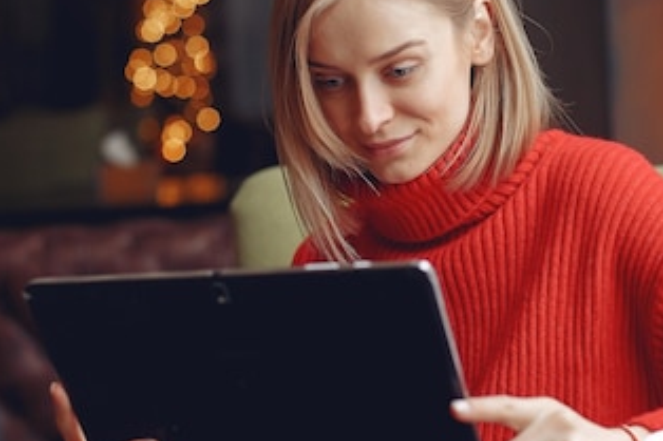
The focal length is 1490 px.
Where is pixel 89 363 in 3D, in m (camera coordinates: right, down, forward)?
(-0.17, 0.10, 1.06)

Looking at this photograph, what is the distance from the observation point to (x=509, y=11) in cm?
142

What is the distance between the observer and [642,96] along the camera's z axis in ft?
7.50

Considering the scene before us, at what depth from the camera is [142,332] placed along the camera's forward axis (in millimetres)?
1015

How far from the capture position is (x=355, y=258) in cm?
148

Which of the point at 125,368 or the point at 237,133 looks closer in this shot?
the point at 125,368

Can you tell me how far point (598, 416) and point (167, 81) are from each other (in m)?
6.62

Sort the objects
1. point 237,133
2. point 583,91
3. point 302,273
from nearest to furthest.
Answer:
1. point 302,273
2. point 583,91
3. point 237,133

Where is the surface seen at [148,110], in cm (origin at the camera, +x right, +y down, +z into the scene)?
(-96, -58, 793)

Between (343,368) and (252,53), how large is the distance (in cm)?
670

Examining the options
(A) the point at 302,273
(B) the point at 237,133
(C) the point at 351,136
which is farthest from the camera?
(B) the point at 237,133

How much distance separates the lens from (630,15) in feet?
7.48

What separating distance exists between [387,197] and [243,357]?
0.45 m

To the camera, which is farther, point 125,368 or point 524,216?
point 524,216

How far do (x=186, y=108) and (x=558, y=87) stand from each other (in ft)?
17.9

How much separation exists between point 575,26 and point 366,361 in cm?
156

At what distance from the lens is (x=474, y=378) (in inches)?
56.4

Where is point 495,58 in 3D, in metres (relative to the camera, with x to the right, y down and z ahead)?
(0.16, -0.16, 1.43)

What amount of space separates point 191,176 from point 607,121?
5.29 m

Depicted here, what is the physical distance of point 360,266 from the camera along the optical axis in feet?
2.99

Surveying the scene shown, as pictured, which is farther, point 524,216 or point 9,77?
point 9,77

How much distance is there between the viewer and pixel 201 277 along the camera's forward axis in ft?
3.14

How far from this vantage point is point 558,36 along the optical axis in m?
2.47
